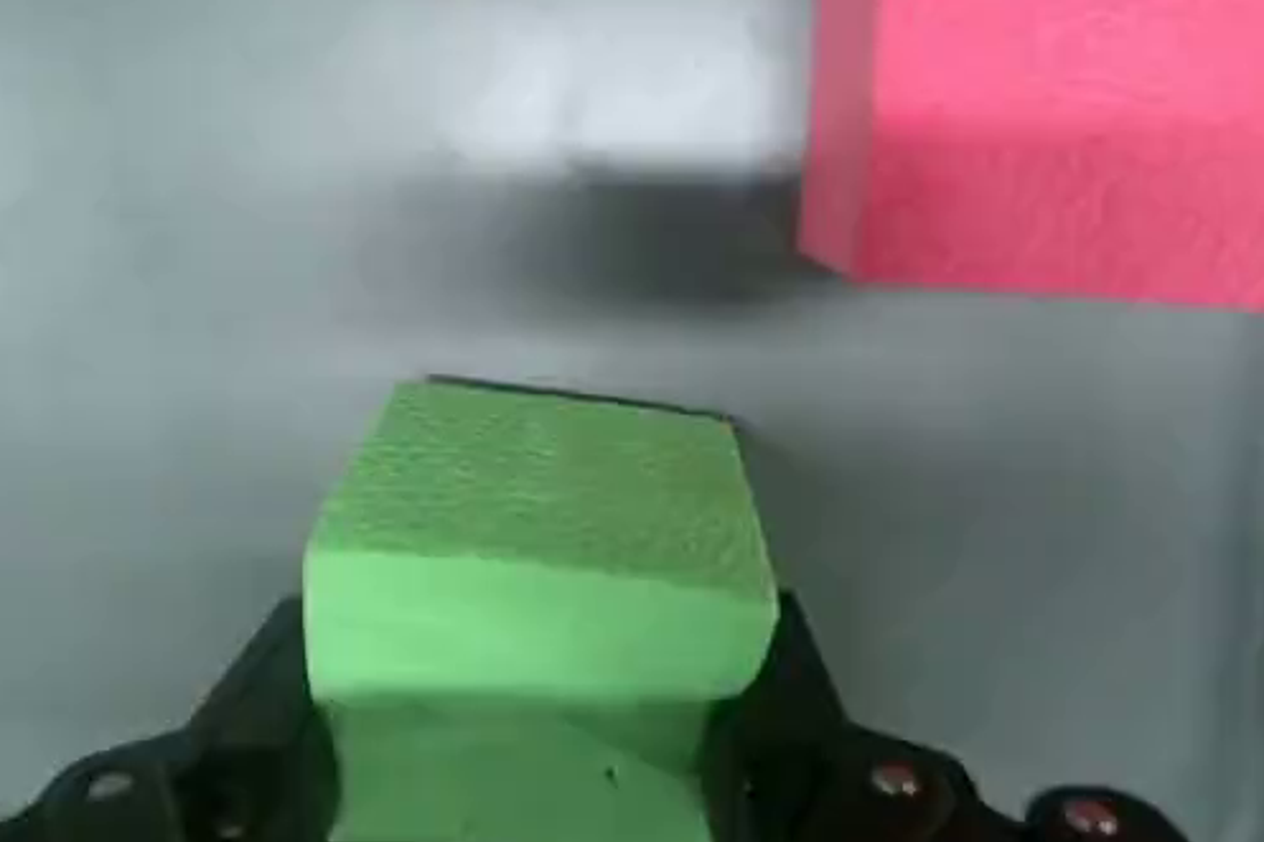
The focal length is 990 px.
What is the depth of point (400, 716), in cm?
11.9
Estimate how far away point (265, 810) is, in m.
0.11
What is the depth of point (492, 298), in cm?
18.9
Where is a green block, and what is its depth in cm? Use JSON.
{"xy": [537, 581], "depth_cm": 11.4}
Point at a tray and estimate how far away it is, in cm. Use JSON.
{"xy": [255, 69], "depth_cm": 18.7}
